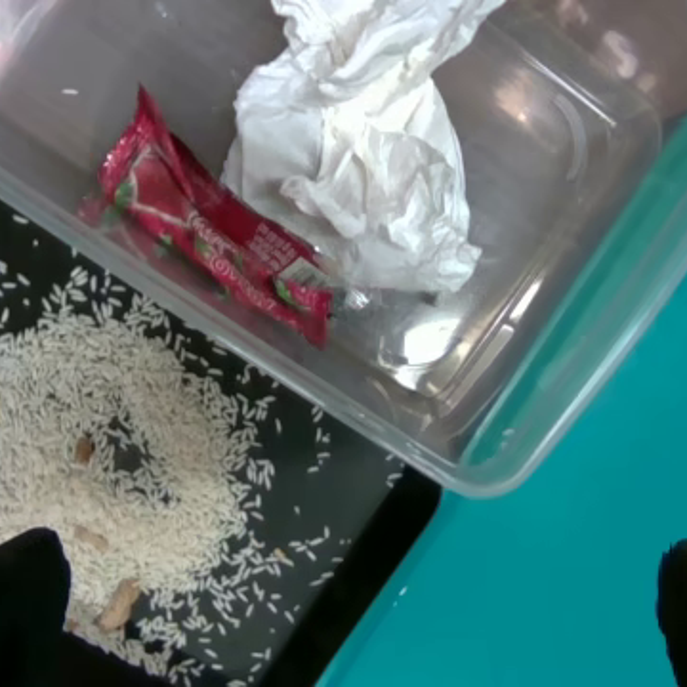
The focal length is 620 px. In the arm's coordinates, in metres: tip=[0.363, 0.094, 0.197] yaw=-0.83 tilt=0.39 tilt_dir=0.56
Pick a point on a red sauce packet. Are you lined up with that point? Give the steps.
Red sauce packet: pixel (159, 184)
Going straight down, the gripper lands at: (338, 427)
Error right in the picture ≈ -0.072 m
Error up in the picture ≈ 0.086 m
Picture right, in the arm's axes = (cos(yaw), sin(yaw)) = (cos(-0.83), sin(-0.83)) = (0.675, -0.738)
Picture up, in the arm's axes = (-sin(yaw), cos(yaw)) = (0.738, 0.675)
Move = error right · picture right + error up · picture up = -0.072 · (0.675, -0.738) + 0.086 · (0.738, 0.675) = (0.015, 0.111) m
Goal = tip + move = (0.363, 0.094) + (0.015, 0.111) = (0.378, 0.205) m
Length of the move = √(0.015² + 0.111²) = 0.112 m
Lined up (within 0.02 m)? 0.112 ≥ 0.02, so no
